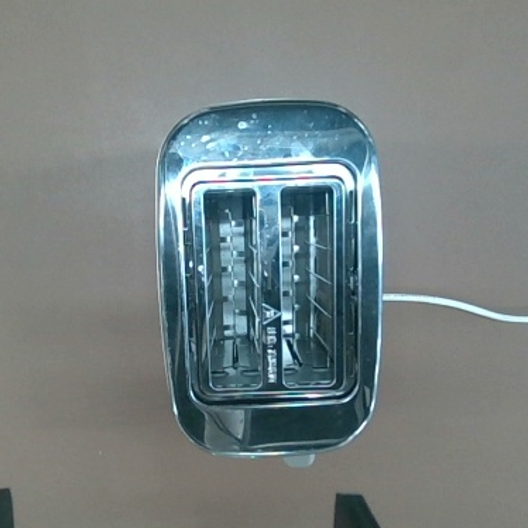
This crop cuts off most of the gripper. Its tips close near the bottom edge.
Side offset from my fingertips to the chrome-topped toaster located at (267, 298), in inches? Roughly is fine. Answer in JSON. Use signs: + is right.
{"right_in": 2}
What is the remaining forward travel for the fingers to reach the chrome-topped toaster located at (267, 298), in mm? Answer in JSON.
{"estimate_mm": 221}
